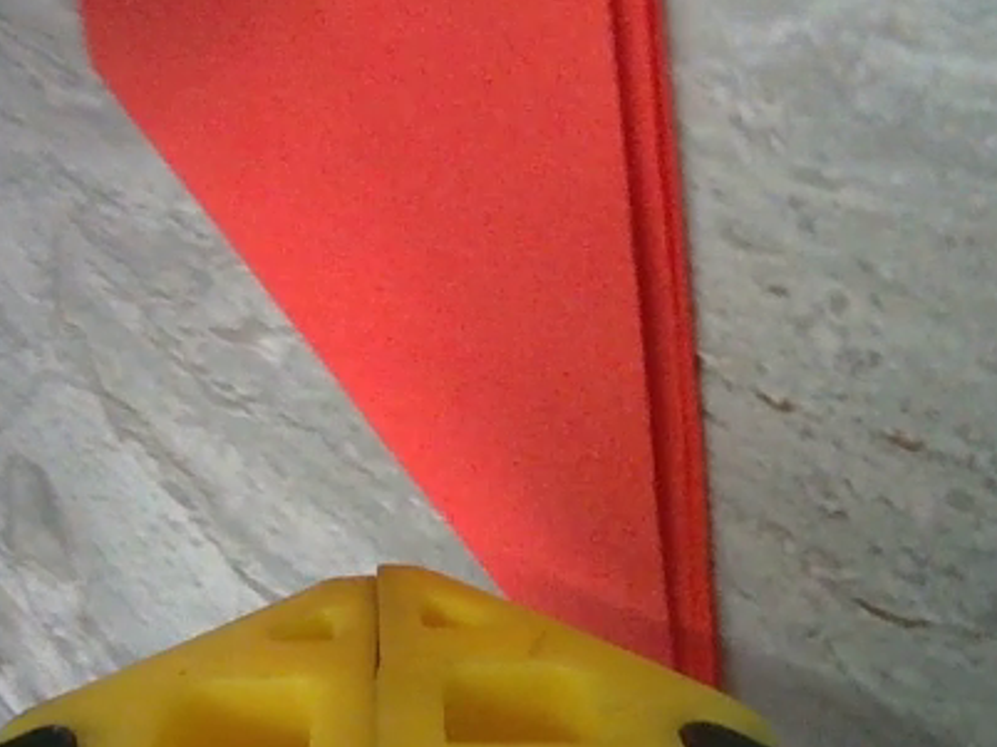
fingertips → the paper located at (415, 105):
2.1 inches.
